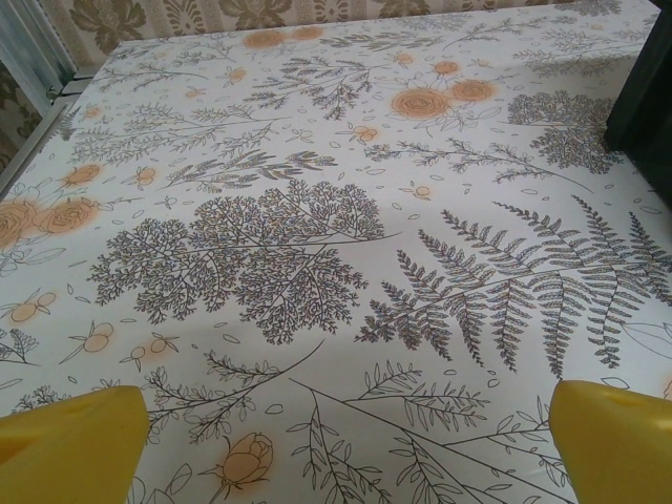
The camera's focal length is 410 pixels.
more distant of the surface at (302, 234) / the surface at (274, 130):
the surface at (274, 130)
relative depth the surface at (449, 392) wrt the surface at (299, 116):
-13 centimetres
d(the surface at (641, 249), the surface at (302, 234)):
17 centimetres
